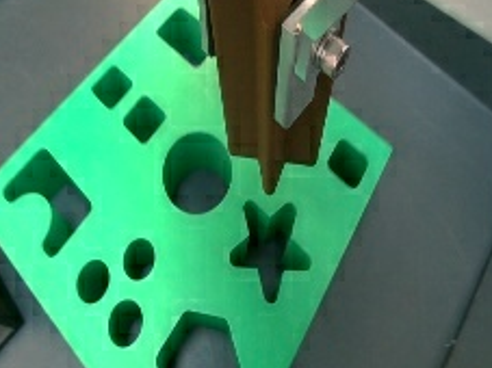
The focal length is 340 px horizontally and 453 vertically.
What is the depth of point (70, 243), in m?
0.234
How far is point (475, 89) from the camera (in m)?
0.347
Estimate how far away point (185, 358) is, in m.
0.252
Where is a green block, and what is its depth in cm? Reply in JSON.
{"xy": [126, 273], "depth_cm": 23.1}
